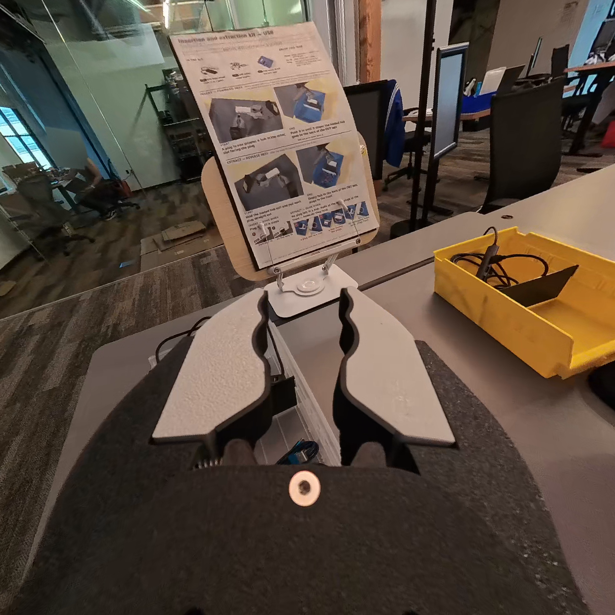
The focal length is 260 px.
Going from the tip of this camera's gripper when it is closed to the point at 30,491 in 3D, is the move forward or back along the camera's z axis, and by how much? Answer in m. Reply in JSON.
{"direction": "forward", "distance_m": 0.972}

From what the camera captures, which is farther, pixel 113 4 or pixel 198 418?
pixel 113 4

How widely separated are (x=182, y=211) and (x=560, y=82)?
4456 millimetres

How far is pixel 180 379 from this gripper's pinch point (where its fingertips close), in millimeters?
83

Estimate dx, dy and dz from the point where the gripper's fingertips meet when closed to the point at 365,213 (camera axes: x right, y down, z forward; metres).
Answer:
(0.129, -0.198, 0.423)

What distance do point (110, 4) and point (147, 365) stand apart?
6579 millimetres

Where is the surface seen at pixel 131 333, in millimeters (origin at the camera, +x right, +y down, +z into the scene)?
(-1285, 190, 1880)

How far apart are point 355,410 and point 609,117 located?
6504 millimetres

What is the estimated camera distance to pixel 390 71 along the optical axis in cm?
423.9

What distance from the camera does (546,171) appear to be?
1.30m

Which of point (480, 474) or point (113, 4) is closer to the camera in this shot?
point (480, 474)

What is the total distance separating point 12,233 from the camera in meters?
3.73

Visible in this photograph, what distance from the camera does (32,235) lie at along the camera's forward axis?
3648 mm

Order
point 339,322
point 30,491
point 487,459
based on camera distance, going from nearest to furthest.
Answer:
point 487,459, point 339,322, point 30,491

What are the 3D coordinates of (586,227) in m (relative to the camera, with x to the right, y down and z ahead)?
(0.815, -0.232, 0.754)

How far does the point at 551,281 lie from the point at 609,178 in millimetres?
980

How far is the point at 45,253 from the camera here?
11.884 feet

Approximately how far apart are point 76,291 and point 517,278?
3.45 metres

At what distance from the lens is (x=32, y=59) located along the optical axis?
4532mm

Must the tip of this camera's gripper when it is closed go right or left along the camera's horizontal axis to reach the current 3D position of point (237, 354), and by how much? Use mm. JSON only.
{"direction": "left", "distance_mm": 22}

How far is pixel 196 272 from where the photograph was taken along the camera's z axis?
8.084 ft

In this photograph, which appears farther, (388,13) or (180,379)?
(388,13)

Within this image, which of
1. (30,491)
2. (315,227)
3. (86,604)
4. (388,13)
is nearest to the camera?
(86,604)

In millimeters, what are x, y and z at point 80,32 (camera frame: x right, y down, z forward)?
(-3905, -4739, 4446)

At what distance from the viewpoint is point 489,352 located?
457 millimetres

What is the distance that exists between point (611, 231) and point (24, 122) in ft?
26.72

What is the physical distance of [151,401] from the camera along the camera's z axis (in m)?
0.07
